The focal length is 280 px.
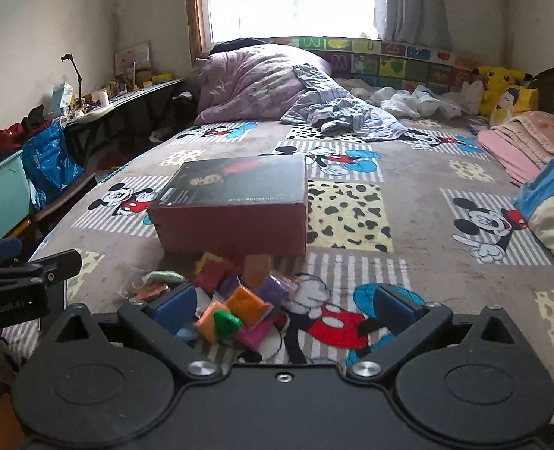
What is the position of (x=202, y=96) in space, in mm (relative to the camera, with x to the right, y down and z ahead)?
(-417, -712, 1388)

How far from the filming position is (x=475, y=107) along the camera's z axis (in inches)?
49.64

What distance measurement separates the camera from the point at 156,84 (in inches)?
66.56

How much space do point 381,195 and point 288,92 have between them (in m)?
0.826

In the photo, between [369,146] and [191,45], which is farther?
[191,45]

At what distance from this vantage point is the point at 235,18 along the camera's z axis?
1.505 m

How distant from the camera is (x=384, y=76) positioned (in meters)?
1.501

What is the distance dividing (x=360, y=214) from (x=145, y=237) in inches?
18.50

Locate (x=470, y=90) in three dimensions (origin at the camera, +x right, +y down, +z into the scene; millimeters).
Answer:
(1201, -843, 1270)

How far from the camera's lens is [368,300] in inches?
15.57

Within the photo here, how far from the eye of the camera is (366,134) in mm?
991

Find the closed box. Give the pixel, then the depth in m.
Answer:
[235,203], 0.441 m

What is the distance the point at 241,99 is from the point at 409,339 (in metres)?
1.344

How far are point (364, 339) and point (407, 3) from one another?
1.776 metres

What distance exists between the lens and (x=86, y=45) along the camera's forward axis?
1.359 m

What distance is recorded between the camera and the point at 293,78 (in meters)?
1.227

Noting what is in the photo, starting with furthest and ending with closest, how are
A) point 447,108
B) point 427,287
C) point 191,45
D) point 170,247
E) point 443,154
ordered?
point 191,45, point 447,108, point 443,154, point 170,247, point 427,287

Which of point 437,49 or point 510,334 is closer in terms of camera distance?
point 510,334
